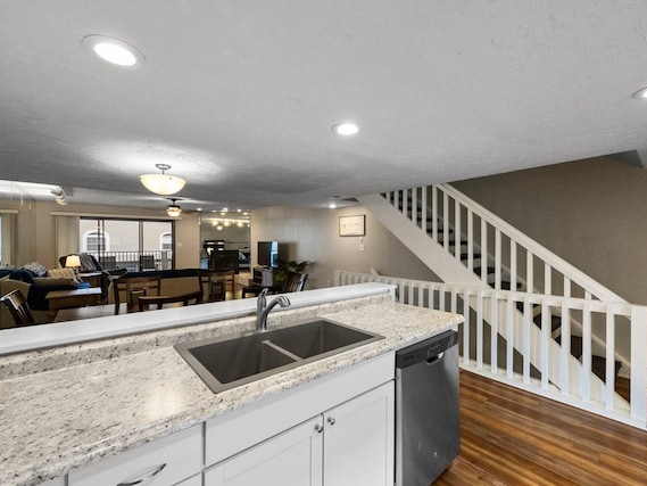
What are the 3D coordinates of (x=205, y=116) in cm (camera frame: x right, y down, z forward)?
(-69, -74, 180)

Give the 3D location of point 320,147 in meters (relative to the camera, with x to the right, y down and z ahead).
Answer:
(-0.02, -0.73, 2.31)

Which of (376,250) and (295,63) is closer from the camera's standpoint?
(295,63)

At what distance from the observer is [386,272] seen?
5.49m

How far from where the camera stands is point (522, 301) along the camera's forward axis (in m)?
2.72

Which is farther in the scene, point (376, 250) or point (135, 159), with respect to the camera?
point (376, 250)

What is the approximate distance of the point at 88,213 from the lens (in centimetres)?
840

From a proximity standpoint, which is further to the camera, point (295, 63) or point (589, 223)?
point (589, 223)

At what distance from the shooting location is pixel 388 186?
12.1 ft

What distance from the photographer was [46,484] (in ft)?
2.30

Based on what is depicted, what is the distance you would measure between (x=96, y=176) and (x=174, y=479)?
366 centimetres

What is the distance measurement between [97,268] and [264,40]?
9.47 m

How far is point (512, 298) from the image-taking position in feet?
9.08

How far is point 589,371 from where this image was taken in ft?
7.68

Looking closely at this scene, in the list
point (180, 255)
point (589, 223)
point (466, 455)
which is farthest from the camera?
point (180, 255)

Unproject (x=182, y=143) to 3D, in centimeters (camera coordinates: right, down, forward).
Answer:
(-105, -74, 230)

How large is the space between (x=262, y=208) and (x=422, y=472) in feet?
25.4

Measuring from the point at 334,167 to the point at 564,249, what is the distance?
9.56ft

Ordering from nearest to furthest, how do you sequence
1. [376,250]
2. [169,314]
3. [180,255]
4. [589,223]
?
1. [169,314]
2. [589,223]
3. [376,250]
4. [180,255]

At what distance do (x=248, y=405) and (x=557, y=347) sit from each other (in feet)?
9.32

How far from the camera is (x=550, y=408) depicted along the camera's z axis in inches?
92.7

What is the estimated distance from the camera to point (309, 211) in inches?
280

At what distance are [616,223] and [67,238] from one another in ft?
37.7
